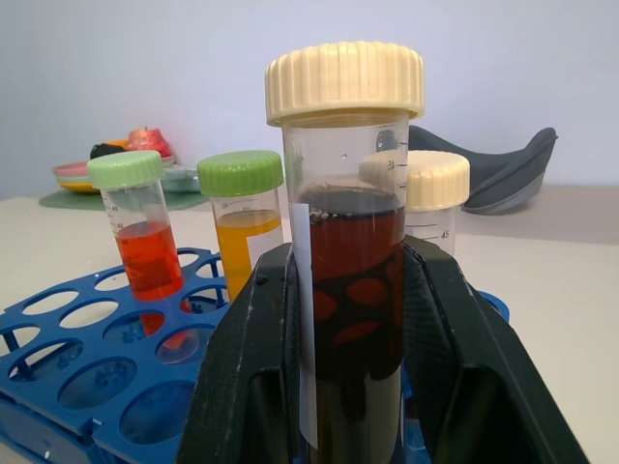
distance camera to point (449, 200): 13.3 centimeters
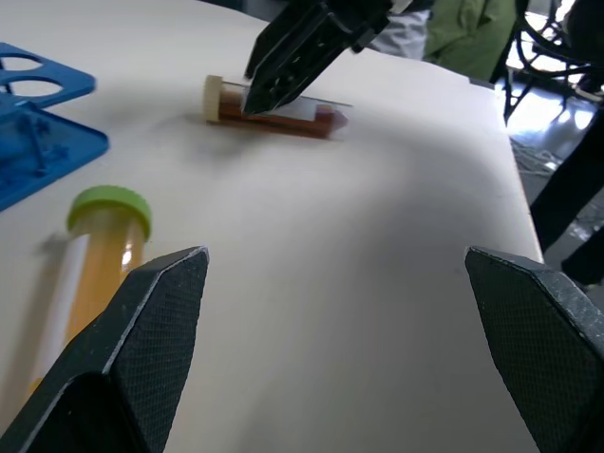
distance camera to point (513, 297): 7.9 centimeters
